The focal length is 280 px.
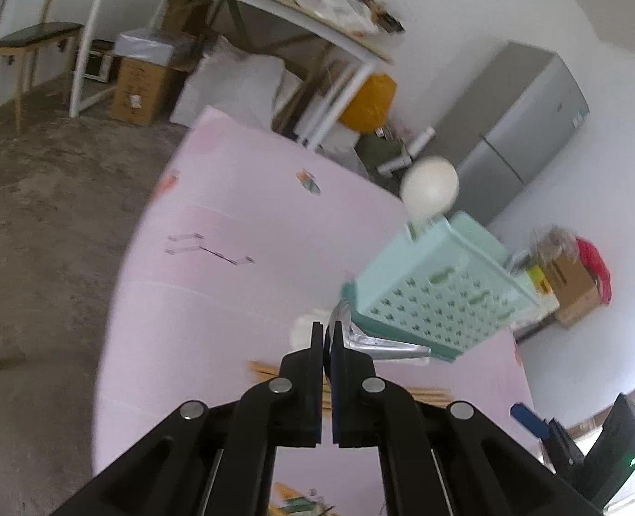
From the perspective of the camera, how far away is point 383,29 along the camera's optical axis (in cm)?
146.8

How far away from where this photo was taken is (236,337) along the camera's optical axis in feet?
0.675

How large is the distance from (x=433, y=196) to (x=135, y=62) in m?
1.252

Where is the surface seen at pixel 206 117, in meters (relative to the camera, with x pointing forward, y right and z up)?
(0.408, -0.187, 0.235)

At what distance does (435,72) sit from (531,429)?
2.251m

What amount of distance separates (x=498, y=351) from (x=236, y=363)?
1.498ft

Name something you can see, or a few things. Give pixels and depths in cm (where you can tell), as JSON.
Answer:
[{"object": "white paddle", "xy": [430, 189], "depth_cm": 22.3}, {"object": "holder", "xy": [437, 300], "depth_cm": 24.4}, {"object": "pink table", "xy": [234, 300], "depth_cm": 22.6}, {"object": "metal spoon", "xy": [381, 348]}, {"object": "grey fridge", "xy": [524, 138], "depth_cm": 140.6}]

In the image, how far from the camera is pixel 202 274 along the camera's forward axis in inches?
8.81

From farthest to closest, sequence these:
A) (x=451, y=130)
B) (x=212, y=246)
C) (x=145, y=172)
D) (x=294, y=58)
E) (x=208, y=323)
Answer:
(x=451, y=130), (x=294, y=58), (x=145, y=172), (x=212, y=246), (x=208, y=323)

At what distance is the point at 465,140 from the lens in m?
1.623

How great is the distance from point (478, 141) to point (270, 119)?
4.254 feet

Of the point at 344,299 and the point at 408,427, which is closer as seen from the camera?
the point at 408,427

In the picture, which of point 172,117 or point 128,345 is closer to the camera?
point 128,345

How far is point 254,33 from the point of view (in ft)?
4.671

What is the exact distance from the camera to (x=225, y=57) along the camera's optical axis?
3.264 ft

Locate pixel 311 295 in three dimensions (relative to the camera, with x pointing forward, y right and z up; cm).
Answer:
(27.6, -0.6, -3.6)

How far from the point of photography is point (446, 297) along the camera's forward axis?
0.789 ft

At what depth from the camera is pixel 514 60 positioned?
1.276m
